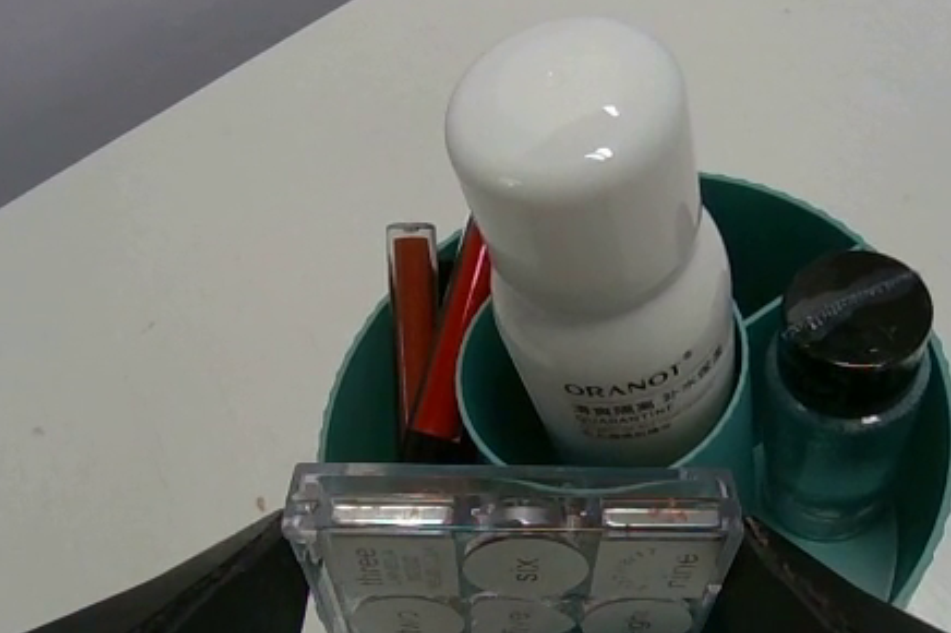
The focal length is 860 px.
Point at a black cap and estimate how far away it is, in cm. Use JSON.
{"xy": [858, 308], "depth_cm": 17.1}
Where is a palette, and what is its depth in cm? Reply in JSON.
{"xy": [474, 579], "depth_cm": 13.4}
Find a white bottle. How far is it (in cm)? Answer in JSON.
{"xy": [572, 149], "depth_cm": 11.3}
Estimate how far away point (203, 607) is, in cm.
10.5
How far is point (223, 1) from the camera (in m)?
0.473
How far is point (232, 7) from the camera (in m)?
0.477
